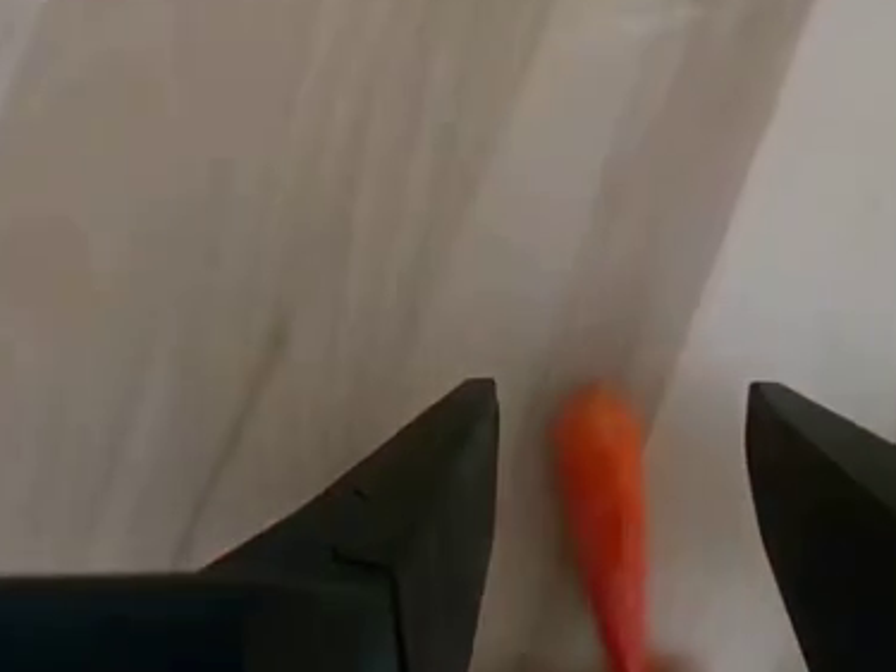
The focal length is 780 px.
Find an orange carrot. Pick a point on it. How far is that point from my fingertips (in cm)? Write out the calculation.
Where the fingertips would meet: pixel (629, 416), depth ≈ 10.9 cm
Orange carrot: pixel (600, 472), depth ≈ 13.2 cm
Forward = object depth - fingertip depth = 13.2 - 10.9 = 2.3 cm
Right of the fingertips ≈ -0.3 cm
Down from the fingertips ≈ 1.3 cm
Straight-line distance = √(forward² + right² + down²) = √(2.3² + (-0.3)² + 1.3²) = 2.7 cm
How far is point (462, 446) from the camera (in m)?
0.08
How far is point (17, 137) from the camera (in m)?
0.15
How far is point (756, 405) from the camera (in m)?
0.10
